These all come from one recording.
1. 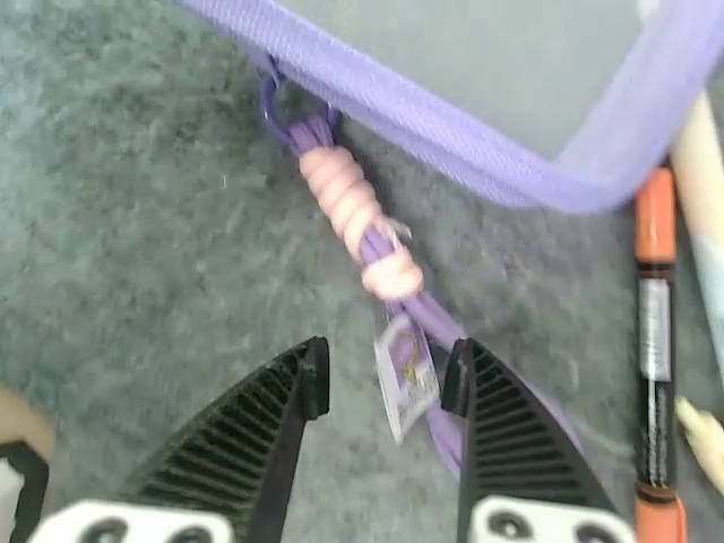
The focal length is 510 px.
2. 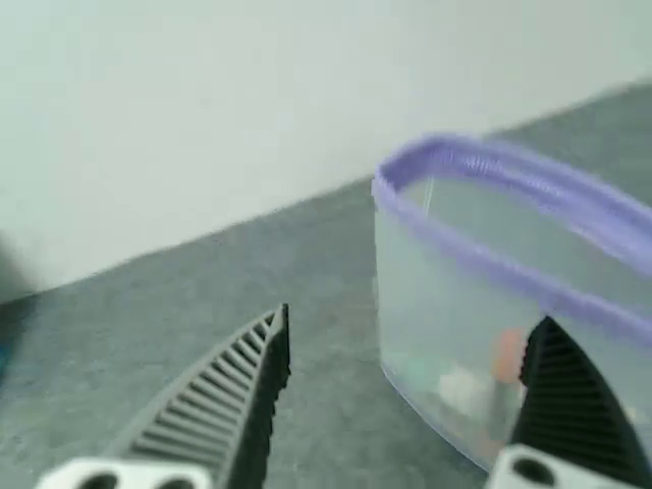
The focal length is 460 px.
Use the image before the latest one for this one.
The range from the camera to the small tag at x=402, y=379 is 15.5 cm.
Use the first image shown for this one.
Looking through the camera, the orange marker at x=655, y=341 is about 15.4 cm away.
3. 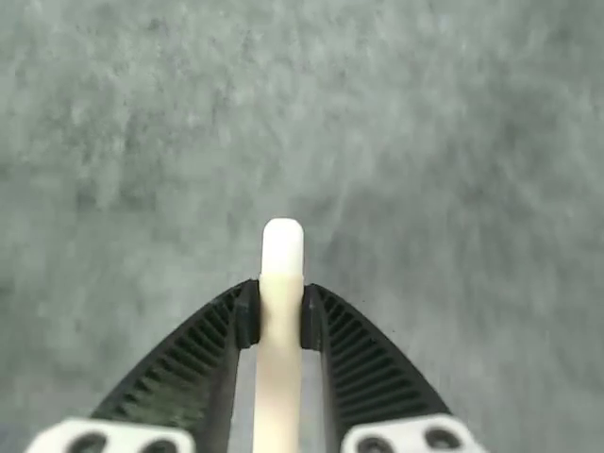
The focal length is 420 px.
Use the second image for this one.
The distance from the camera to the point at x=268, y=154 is 47.6 cm.
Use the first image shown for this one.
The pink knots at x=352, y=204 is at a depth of 14.5 cm.
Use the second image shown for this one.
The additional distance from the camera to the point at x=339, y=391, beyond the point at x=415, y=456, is 4.3 cm.
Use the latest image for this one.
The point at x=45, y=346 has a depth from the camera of 14.8 cm.
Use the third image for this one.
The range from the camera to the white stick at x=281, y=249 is 13.1 cm.
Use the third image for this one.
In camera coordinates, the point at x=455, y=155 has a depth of 14.4 cm.
